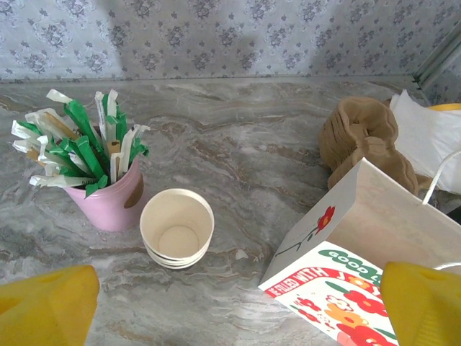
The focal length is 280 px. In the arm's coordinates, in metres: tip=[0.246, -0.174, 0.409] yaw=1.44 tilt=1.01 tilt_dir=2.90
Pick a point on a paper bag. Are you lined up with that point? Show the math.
Paper bag: pixel (369, 223)
Spot straight below the gripper: (192, 331)
Gap right in the image ≈ 0.202 m
Gap up in the image ≈ 0.111 m
Image right, in the arm's axes = (cos(yaw), sin(yaw)) = (cos(1.44), sin(1.44)) = (0.130, 0.991)
Image up, in the arm's axes = (-sin(yaw), cos(yaw)) = (-0.991, 0.130)
Move = gap right × image right + gap up × image up = 0.202 × (0.130, 0.991) + 0.111 × (-0.991, 0.130) = (-0.084, 0.215) m
New position = tip + move = (0.246, -0.174) + (-0.084, 0.215) = (0.162, 0.041) m
Length of the move = √((-0.084)² + 0.215²) = 0.231 m
Lined up (within 0.02 m)? 0.231 ≥ 0.02, so no
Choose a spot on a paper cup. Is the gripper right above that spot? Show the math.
Paper cup: pixel (176, 223)
Spot straight below the gripper: (192, 331)
Gap right in the image ≈ -0.037 m
Gap up in the image ≈ 0.142 m
Image right, in the arm's axes = (cos(yaw), sin(yaw)) = (cos(1.44), sin(1.44)) = (0.130, 0.991)
Image up, in the arm's axes = (-sin(yaw), cos(yaw)) = (-0.991, 0.130)
Move = gap right × image right + gap up × image up = -0.037 × (0.130, 0.991) + 0.142 × (-0.991, 0.130) = (-0.146, -0.018) m
New position = tip + move = (0.246, -0.174) + (-0.146, -0.018) = (0.100, -0.192) m
Length of the move = √((-0.146)² + (-0.018)²) = 0.147 m
Lined up (within 0.02 m)? 0.147 ≥ 0.02, so no
